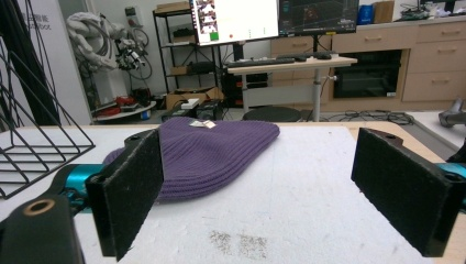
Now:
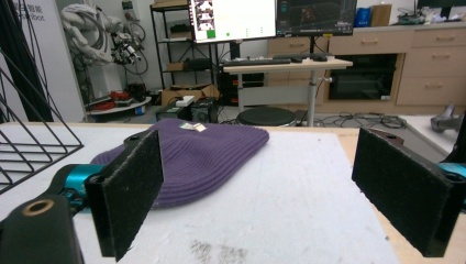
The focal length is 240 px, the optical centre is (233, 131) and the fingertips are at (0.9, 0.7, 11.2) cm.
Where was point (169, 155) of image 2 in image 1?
[182, 151]
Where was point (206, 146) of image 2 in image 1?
[217, 141]
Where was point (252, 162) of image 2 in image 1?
[264, 155]
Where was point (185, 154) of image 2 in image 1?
[197, 149]
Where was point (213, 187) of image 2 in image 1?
[228, 179]
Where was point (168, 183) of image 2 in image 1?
[184, 176]
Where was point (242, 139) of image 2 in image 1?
[253, 133]
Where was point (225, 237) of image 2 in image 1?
[244, 226]
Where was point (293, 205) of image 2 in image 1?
[310, 194]
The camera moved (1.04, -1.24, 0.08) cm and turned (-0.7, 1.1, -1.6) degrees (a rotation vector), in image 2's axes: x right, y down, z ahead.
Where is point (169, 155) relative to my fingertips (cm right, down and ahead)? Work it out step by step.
In image 1: (182, 151)
Lens distortion: small
Without the rotation = (182, 151) rotated by (0.7, -1.1, 1.6) degrees = (177, 147)
Parallax in x = 177 − 169 = 8 px, too small to triangulate
Depth ≈ 33.8 cm
Right of the camera = (x − centre x) × depth / focal length = (169 − 233) × 33.8 / 240 = -9.0 cm
Down from the camera = (y − centre y) × depth / focal length = (155 − 131) × 33.8 / 240 = 3.4 cm
From the fingertips = (right, down, depth) − fingertips = (-9.0, 3.4, 33.8) − (0.9, 0.7, 11.2) = (-9.9, 2.7, 22.6) cm
Would the fingertips close on that exact spot? no
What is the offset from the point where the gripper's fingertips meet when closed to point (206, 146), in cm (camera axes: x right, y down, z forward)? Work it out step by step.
In image 1: (217, 141)
Lens distortion: small
Without the rotation = (217, 141) rotated by (0.7, -1.1, 1.6) degrees = (212, 138)
Parallax in y = 138 − 146 = -8 px, too small to triangulate
Depth ≈ 34.8 cm
Right of the camera = (x − centre x) × depth / focal length = (206 − 233) × 34.8 / 240 = -3.9 cm
Down from the camera = (y − centre y) × depth / focal length = (146 − 131) × 34.8 / 240 = 2.2 cm
From the fingertips = (right, down, depth) − fingertips = (-3.9, 2.2, 34.8) − (0.9, 0.7, 11.2) = (-4.8, 1.5, 23.6) cm
Would the fingertips close on that exact spot? no
